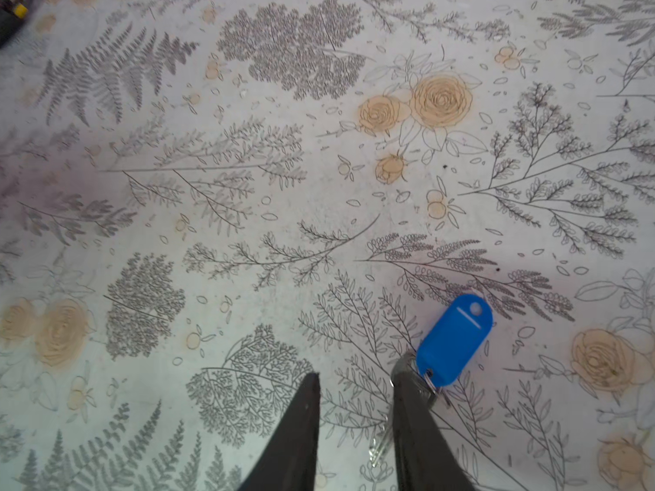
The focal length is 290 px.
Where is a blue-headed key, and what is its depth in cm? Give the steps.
Position in the image: (455, 338)
Edge pixels: (426, 378), (483, 299)
Size in pixels = sqrt((483 - 426)^2 + (378 - 299)^2) = 97 px
Actual size ≈ 4.8 cm
Depth = focal length * actual size / size in pixels = 290 * 4.8 / 97 = 14.4 cm
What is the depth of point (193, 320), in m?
0.179
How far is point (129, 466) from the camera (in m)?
0.162
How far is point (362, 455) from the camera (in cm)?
14.6
